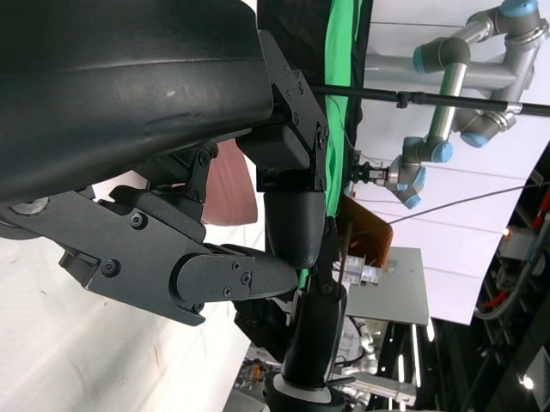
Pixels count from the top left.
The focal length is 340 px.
1. please estimate depth for the point at (x=357, y=73)
About 124.5 cm
2. How far is the point at (x=262, y=279) located from the point at (x=467, y=334)?
About 596.6 cm
3. What is the depth value of the point at (x=467, y=334)?
About 503.3 cm
4. which is nearer, the point at (x=329, y=203) or the point at (x=148, y=358)
The point at (x=148, y=358)
